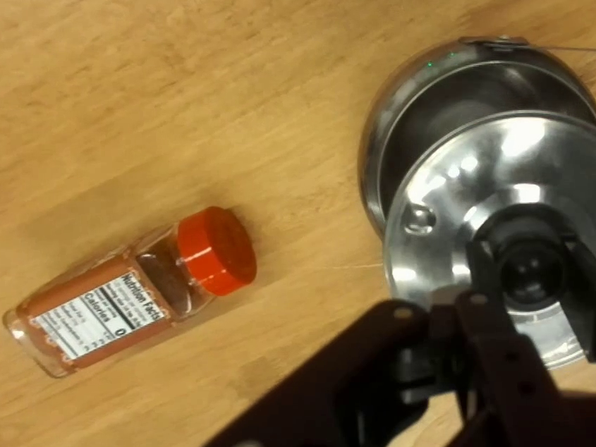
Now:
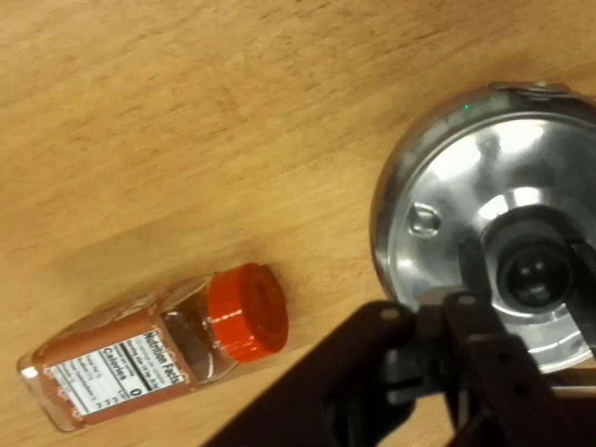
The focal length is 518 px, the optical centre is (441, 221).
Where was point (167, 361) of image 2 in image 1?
[146, 299]
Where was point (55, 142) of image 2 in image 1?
[8, 109]
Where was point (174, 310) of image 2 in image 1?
[147, 252]
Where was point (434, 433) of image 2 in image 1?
hidden
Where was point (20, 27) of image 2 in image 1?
out of view
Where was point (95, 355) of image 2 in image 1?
[77, 301]
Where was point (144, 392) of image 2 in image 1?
[129, 331]
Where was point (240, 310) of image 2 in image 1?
[210, 248]
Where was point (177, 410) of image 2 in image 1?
[161, 355]
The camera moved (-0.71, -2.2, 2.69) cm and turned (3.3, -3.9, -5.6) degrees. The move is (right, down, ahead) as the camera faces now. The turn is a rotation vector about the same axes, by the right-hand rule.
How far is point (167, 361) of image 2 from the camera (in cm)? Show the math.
Same point in image 1: (146, 299)
Lens distortion: small
Without the rotation = (146, 299) rotated by (-3.3, 3.9, 5.6) degrees = (181, 300)
Shift in y = 300 - 361 = -61 px
Pixels from centre = 300 - 221 = 79 px
Depth = (focal length * move down - pixels from centre * move ahead) / shift = (518 * (-2.2) - 79 * 2.69) / (-61) = (-1139.6 - 212.51) / (-61) = -1352.11 / (-61) = 22.2 cm
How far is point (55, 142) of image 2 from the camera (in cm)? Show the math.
Same point in image 1: (8, 109)
Lens distortion: small
Without the rotation = (8, 109) rotated by (-3.3, 3.9, 5.6) degrees = (80, 107)
Shift in y = 107 - 142 = -35 px
Pixels from centre = 107 - 221 = -114 px
Depth = (focal length * move down - pixels from centre * move ahead) / shift = (518 * (-2.2) - (-114) * 2.69) / (-35) = (-1139.6 - (-306.66)) / (-35) = -832.94 / (-35) = 23.8 cm
